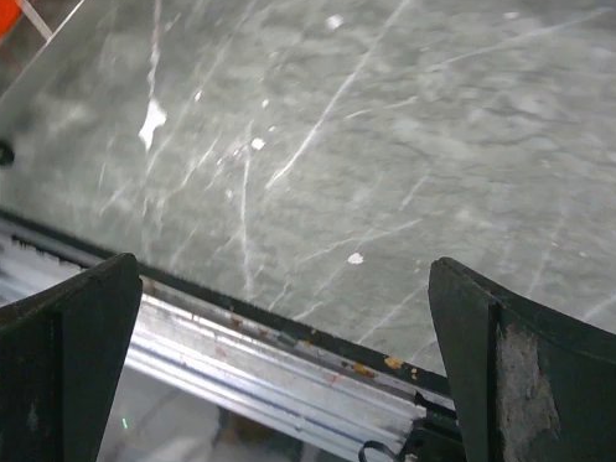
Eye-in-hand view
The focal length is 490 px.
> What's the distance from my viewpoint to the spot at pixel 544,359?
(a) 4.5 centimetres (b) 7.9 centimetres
b
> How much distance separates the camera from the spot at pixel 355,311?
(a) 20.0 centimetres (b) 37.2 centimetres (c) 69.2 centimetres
b
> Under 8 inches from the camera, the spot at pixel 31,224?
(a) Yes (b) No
b
